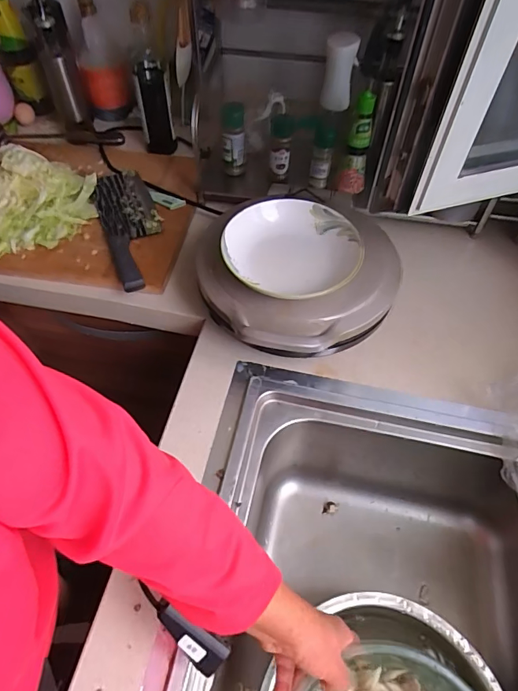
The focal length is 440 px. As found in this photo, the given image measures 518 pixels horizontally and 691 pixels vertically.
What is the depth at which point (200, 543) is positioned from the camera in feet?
1.035

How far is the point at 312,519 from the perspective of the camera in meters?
0.680

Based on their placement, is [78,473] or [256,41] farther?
[256,41]

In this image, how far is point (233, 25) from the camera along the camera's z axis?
2.278ft

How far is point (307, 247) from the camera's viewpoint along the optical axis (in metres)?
0.593

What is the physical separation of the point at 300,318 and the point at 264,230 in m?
0.137

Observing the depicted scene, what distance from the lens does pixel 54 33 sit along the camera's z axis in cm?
82.7

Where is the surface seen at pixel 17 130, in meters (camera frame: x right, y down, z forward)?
(-0.527, -0.467, 0.947)

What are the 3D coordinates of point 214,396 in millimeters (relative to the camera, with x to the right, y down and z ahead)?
(-60, 68, 580)

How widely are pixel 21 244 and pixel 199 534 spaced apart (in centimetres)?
58.9

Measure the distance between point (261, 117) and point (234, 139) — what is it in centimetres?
8.5

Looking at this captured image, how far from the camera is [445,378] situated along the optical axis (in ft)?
2.008

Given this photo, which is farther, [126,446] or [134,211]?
[134,211]

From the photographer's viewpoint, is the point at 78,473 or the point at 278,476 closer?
the point at 78,473

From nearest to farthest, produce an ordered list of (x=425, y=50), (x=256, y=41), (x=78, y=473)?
(x=78, y=473) < (x=425, y=50) < (x=256, y=41)

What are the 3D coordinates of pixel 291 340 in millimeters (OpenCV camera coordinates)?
(36, -6, 485)

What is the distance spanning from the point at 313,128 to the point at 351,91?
0.402 feet

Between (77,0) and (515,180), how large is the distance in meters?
0.871

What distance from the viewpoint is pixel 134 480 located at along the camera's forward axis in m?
0.274

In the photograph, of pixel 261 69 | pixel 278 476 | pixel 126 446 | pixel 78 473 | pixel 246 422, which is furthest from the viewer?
pixel 261 69

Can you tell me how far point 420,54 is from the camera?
1.415 feet

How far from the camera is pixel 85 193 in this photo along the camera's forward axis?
778mm

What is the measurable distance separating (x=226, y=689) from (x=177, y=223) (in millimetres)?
692
